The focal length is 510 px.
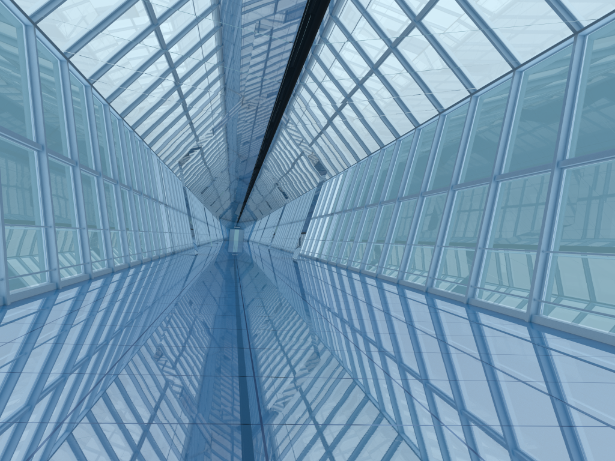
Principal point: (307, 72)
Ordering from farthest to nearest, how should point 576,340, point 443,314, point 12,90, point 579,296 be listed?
point 579,296, point 12,90, point 443,314, point 576,340

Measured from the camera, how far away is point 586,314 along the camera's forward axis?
35.7m

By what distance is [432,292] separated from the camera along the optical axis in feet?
34.5

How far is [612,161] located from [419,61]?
133ft

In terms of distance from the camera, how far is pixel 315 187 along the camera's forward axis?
3596 centimetres

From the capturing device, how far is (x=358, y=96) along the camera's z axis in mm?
10730

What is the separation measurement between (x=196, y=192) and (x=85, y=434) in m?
42.2

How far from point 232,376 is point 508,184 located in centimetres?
3547

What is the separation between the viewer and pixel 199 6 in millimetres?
6756

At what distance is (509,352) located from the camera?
16.1ft

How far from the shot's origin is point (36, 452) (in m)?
2.22

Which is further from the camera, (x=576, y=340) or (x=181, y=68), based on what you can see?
(x=181, y=68)

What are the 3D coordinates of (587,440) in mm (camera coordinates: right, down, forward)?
(1481, 1947, 2688)

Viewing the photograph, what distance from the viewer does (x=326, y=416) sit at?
9.34ft

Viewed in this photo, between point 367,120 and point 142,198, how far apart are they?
934 centimetres

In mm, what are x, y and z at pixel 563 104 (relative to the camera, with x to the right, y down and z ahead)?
(4120, 525, 8178)

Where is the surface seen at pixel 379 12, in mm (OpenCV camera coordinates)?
(905, -747, 6410)

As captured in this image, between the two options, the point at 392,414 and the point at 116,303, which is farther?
the point at 116,303

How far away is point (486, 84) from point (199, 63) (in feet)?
21.2

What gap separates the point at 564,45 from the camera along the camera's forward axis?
29.7 ft

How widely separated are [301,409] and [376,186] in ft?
102

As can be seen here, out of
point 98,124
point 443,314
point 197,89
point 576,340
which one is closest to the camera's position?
point 576,340

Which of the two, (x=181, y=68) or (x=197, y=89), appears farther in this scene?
(x=197, y=89)
